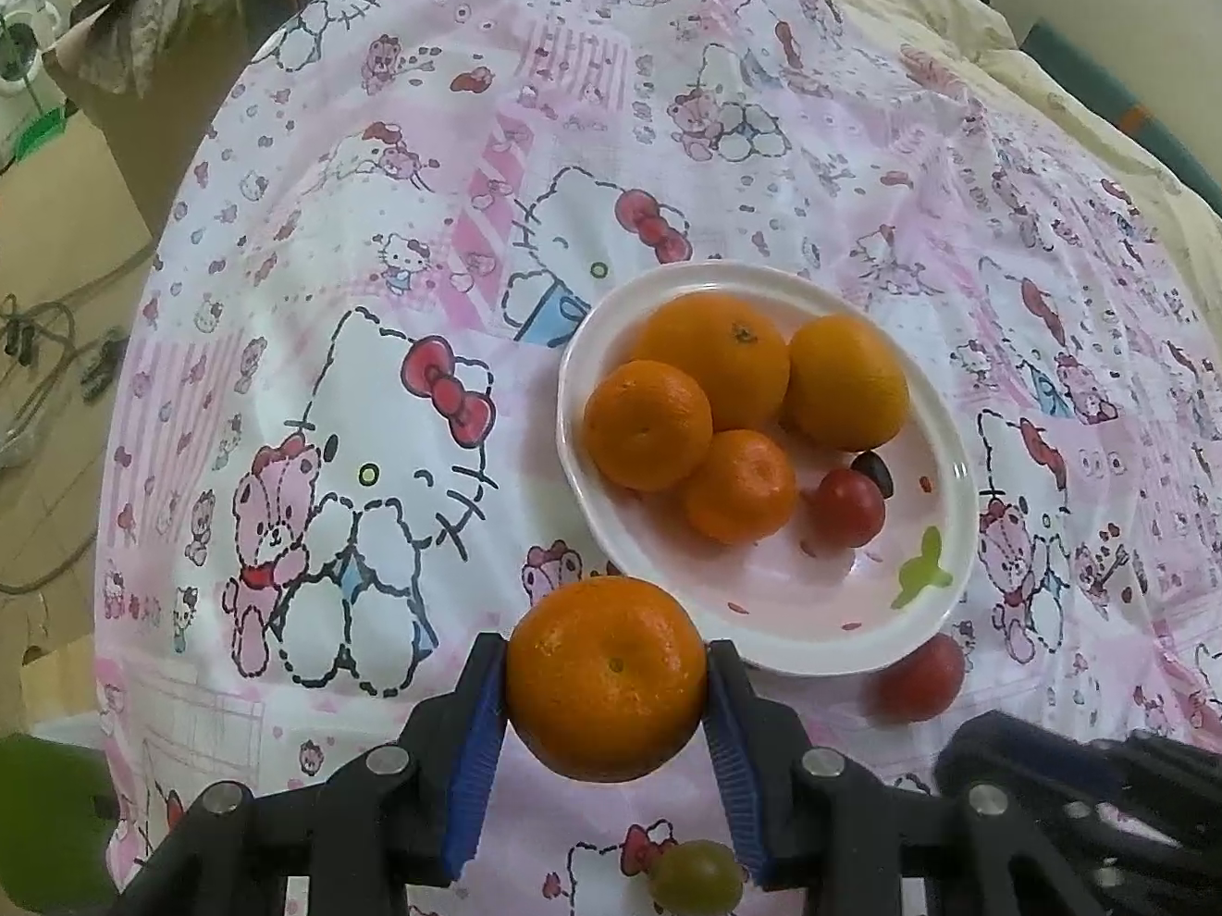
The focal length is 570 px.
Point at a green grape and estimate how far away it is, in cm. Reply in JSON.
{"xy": [697, 879], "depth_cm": 15.2}
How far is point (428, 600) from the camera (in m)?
0.176
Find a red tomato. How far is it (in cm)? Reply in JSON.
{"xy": [919, 677], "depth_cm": 19.0}
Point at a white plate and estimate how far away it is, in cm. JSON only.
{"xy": [795, 648], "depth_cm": 18.9}
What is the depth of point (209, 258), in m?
0.224
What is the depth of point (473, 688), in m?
0.097
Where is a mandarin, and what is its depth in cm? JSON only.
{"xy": [605, 677], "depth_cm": 10.1}
